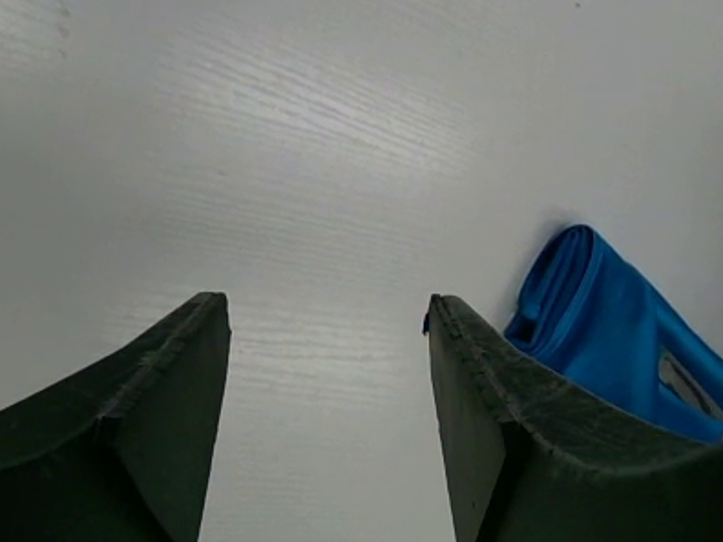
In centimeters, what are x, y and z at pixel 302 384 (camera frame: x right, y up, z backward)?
(-2.9, -5.4, -34.7)

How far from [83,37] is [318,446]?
0.716ft

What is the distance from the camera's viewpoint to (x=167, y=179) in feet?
0.94

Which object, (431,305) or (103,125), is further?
(103,125)

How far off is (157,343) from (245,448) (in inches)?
9.50

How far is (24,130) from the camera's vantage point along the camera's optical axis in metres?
0.26

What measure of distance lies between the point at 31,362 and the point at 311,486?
0.504 feet

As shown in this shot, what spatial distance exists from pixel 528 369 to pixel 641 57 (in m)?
0.36

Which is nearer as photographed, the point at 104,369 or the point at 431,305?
the point at 104,369

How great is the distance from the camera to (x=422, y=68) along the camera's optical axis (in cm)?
33.5

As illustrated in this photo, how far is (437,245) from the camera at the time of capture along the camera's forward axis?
1.208ft

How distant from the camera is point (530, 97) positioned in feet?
1.23

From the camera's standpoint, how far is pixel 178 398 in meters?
0.11

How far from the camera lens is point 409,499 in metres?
0.41

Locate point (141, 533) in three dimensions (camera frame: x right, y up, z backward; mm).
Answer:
(-27, -32, -90)

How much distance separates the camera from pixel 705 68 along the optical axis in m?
0.44

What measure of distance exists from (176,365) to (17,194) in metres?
0.19

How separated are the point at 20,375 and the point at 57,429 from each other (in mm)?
225

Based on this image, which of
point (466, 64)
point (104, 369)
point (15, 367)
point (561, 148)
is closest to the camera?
point (104, 369)

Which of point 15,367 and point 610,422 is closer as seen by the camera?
point 610,422

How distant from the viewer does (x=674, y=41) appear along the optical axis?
1.368 feet

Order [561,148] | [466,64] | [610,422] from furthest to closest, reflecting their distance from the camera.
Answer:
1. [561,148]
2. [466,64]
3. [610,422]

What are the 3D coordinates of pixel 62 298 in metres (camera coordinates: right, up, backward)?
(-0.117, -0.011, -0.280)
